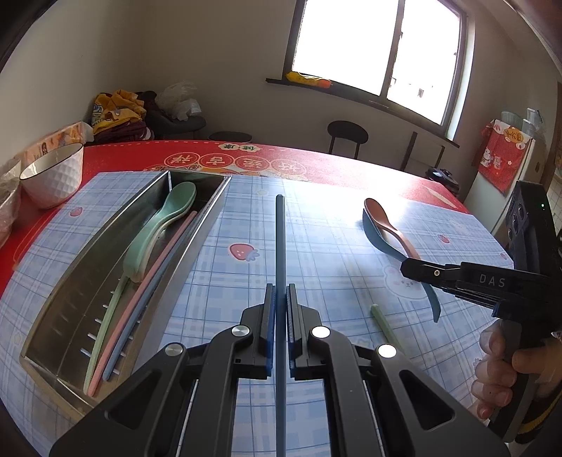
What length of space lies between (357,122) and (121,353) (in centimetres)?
141.4

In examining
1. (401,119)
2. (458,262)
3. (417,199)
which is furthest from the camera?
(401,119)

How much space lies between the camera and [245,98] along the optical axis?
1005 millimetres

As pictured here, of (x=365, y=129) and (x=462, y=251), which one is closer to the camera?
(x=462, y=251)

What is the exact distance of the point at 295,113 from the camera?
3.554 ft

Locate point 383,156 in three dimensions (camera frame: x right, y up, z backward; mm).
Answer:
(703, 526, -1283)

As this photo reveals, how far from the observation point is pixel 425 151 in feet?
4.14

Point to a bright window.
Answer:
(378, 42)

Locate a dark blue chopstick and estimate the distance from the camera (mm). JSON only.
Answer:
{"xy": [279, 238], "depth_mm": 136}

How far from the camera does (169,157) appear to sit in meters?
0.39

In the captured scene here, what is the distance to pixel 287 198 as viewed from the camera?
0.32 meters

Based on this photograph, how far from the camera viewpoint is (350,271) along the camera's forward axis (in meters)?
0.22

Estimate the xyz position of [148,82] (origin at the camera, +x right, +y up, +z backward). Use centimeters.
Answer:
(-74.4, 86.0, -83.2)

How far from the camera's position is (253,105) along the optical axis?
103.6 cm

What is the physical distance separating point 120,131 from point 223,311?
740 mm

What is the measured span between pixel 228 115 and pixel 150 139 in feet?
1.73

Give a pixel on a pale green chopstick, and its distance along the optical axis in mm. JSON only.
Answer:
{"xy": [382, 322], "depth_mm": 165}

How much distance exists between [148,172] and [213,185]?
0.17 meters

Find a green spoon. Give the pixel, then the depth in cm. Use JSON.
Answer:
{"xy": [164, 225], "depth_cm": 19.9}

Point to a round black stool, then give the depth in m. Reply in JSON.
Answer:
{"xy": [346, 132], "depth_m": 1.095}

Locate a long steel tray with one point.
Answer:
(70, 280)

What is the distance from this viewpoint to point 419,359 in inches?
5.50
